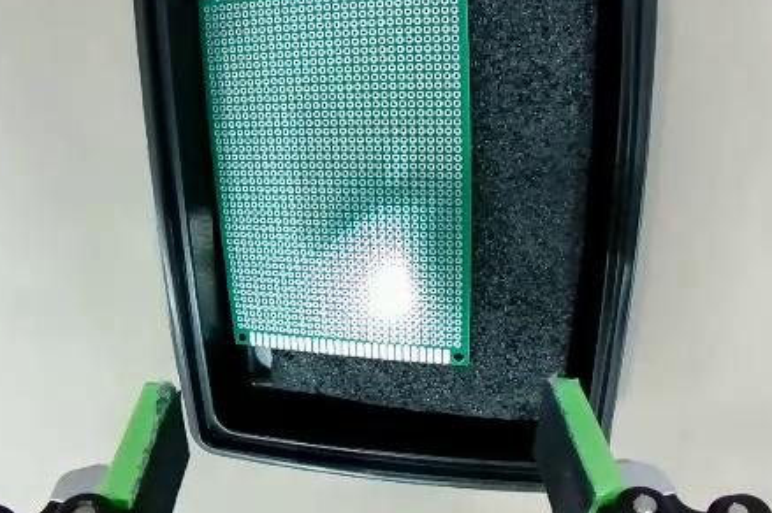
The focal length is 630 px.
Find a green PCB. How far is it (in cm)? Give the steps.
Position in the image: (340, 158)
Edges: (215, 176), (470, 162)
Size in the image = √((470 − 215)² + (176 − 162)²) = 255 px
Physical size ≈ 7.8 cm
Distance from the camera = focal length × physical size ÷ size in the image = 630 × 7.8 ÷ 255 = 19.3 cm
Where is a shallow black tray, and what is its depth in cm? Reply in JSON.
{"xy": [630, 134], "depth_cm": 14.7}
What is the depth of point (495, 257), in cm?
18.4
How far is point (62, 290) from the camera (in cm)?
24.3
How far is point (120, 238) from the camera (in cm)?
22.7
